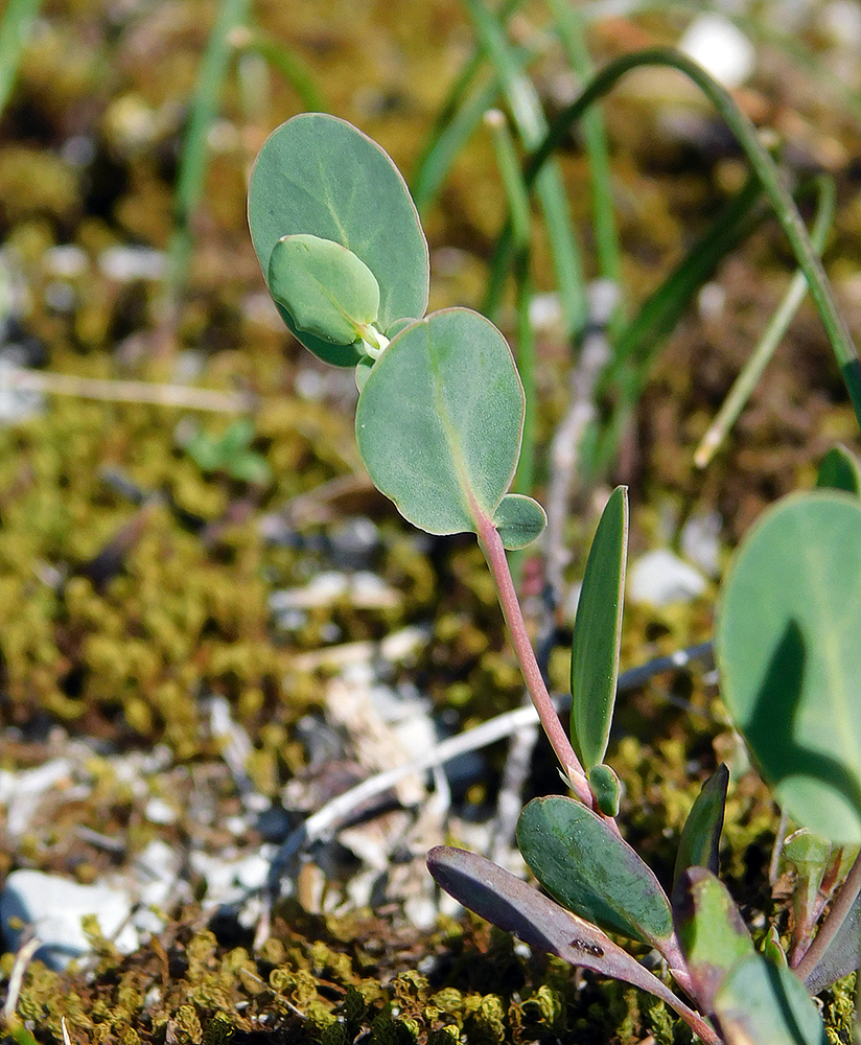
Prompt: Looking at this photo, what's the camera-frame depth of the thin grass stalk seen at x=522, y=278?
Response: Roughly 0.130 meters

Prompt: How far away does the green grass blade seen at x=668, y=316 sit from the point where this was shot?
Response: Roughly 0.134 meters

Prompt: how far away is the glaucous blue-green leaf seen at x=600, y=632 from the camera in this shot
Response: Roughly 0.085 meters

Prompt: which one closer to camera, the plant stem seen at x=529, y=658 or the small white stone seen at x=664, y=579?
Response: The plant stem

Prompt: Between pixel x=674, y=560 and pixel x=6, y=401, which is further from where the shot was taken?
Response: Pixel x=6, y=401

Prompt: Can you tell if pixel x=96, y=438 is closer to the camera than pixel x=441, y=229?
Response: Yes

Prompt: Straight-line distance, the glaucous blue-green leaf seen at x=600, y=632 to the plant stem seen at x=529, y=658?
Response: Roughly 0.006 meters

